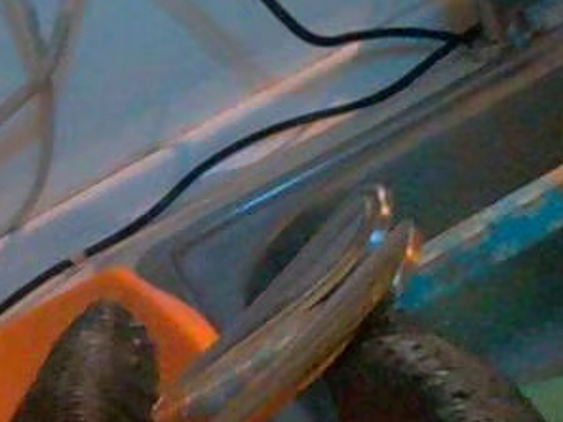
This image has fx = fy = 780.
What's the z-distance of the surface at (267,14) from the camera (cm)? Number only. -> 48.3
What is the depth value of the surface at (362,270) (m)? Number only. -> 0.101
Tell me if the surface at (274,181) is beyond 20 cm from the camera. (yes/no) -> Yes.
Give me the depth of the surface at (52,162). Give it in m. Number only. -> 0.470
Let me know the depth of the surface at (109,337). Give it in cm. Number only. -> 8.7
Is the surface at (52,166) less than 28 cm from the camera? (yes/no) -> No.
